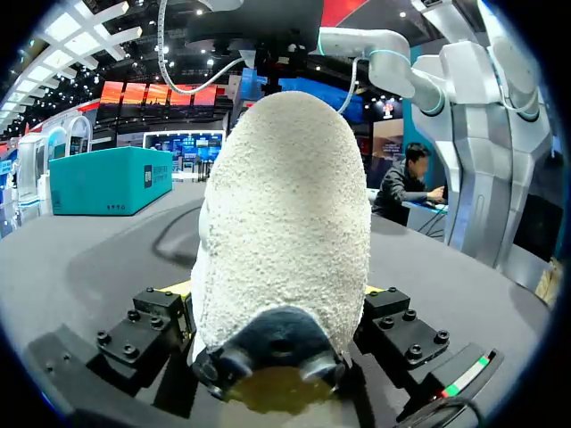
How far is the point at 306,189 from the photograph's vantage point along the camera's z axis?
0.197 ft

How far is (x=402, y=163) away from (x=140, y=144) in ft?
20.963

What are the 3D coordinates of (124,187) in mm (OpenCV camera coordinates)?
(-308, -51, 279)

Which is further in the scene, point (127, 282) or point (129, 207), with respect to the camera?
point (129, 207)

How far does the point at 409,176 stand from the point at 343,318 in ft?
5.186

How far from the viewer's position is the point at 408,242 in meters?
0.285

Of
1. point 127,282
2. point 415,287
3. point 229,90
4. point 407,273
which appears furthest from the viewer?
point 229,90

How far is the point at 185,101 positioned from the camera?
4424mm

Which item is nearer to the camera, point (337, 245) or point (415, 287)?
point (337, 245)

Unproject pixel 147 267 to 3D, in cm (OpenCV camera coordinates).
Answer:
(-13.9, 5.6, 15.8)

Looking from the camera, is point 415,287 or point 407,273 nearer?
point 415,287

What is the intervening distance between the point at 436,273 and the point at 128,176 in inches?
21.19

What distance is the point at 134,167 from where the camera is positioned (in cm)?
29.2

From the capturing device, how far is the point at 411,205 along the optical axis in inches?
40.12

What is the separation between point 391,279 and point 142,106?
22.156 feet

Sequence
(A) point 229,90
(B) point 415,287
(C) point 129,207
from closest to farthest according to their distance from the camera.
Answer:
1. (B) point 415,287
2. (C) point 129,207
3. (A) point 229,90

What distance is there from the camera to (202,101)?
4.587 meters

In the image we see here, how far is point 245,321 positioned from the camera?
0.049 m

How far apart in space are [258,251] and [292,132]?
42mm

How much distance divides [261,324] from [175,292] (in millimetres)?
51

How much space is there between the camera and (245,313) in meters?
0.050

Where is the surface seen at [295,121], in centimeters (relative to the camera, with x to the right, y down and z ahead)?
(0.6, -3.4, 6.4)

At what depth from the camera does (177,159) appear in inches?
188.88
